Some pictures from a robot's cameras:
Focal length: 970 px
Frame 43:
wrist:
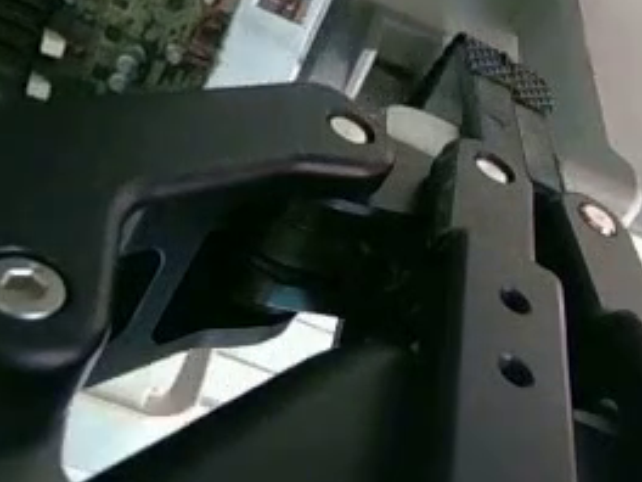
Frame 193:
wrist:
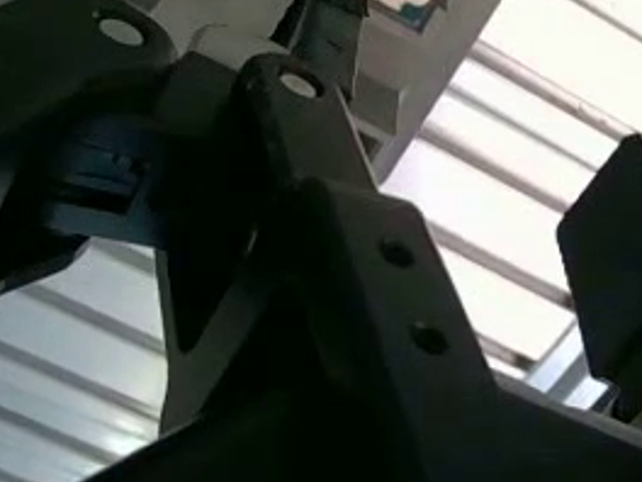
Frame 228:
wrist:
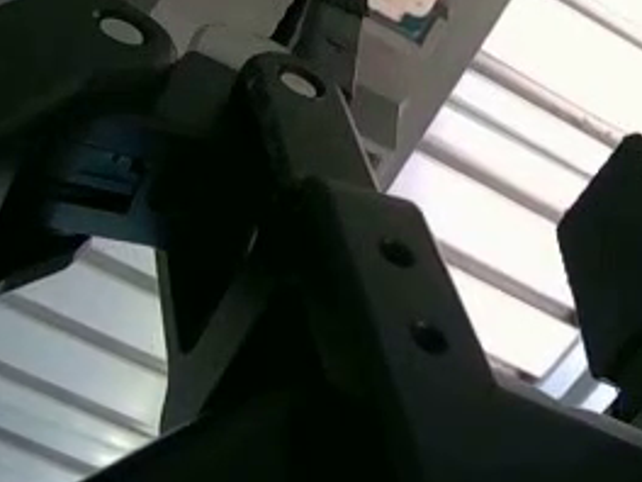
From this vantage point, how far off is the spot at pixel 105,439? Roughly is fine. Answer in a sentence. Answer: The spot at pixel 105,439 is at a depth of 48 centimeters.
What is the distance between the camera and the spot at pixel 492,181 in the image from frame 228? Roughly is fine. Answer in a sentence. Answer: From where the picture was taken, the spot at pixel 492,181 in the image from frame 228 is about 38 centimeters away.
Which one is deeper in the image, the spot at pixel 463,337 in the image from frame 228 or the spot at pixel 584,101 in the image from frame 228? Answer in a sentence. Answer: Out of the spot at pixel 584,101 in the image from frame 228 and the spot at pixel 463,337 in the image from frame 228, the one further from the camera is the spot at pixel 584,101 in the image from frame 228.
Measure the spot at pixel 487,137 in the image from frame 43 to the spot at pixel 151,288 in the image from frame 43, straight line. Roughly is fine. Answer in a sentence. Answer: A string stretched from the spot at pixel 487,137 in the image from frame 43 to the spot at pixel 151,288 in the image from frame 43 would measure 6 centimeters.
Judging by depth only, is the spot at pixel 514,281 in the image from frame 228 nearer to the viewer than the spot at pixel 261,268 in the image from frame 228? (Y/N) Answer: N
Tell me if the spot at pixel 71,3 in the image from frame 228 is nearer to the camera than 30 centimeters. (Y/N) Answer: Y
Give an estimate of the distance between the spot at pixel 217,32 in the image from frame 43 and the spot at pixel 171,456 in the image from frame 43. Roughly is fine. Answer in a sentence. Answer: As the crow flies, the spot at pixel 217,32 in the image from frame 43 to the spot at pixel 171,456 in the image from frame 43 is 31 centimeters.
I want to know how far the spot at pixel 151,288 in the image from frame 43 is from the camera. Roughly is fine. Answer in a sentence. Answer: The spot at pixel 151,288 in the image from frame 43 lies at roughly 10 centimeters from the camera.
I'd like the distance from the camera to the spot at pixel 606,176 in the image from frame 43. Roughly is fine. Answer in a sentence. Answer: Seen from the camera, the spot at pixel 606,176 in the image from frame 43 lies at a depth of 24 centimeters.
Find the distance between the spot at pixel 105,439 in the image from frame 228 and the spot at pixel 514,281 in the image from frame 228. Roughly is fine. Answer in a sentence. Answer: The spot at pixel 105,439 in the image from frame 228 and the spot at pixel 514,281 in the image from frame 228 are 21 centimeters apart.
